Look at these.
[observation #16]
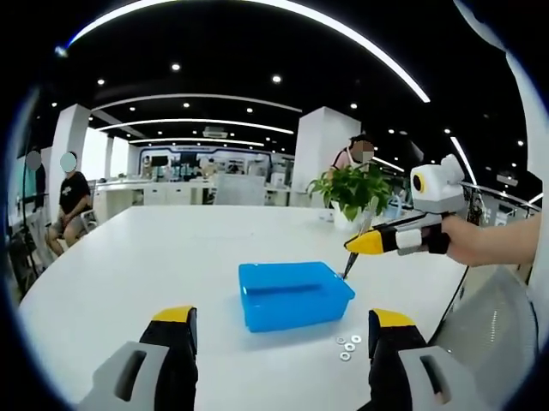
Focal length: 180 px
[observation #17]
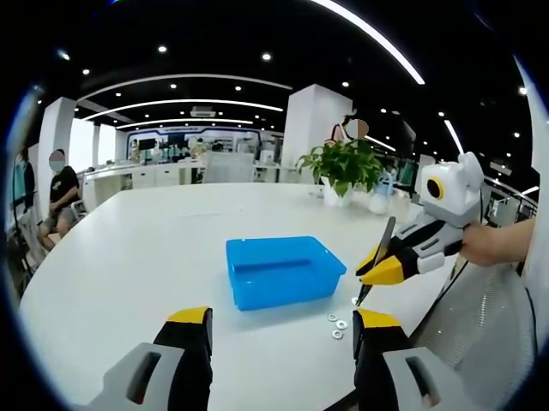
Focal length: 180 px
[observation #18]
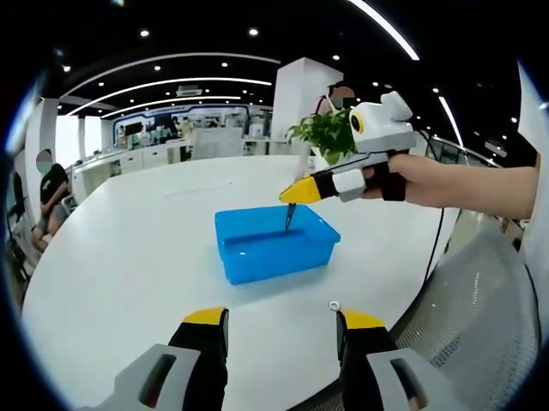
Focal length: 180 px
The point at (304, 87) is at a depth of 2.47 m.
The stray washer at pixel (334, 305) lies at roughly 0.21 m from the camera.
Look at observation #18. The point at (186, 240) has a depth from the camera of 0.30 m.
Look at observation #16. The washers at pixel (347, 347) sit 0.20 m from the camera.
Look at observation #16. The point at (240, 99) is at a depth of 3.12 m.
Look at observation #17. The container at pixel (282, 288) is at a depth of 0.23 m.
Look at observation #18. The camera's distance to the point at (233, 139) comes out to 1.56 m.
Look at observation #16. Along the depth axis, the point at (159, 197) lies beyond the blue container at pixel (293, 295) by 1.86 m.
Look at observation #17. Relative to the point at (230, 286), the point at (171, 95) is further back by 2.70 m.
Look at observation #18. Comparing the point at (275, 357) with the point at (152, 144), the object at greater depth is the point at (152, 144).
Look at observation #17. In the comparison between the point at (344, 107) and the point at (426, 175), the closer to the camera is the point at (426, 175).
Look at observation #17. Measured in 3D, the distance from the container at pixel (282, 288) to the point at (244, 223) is 0.33 m.
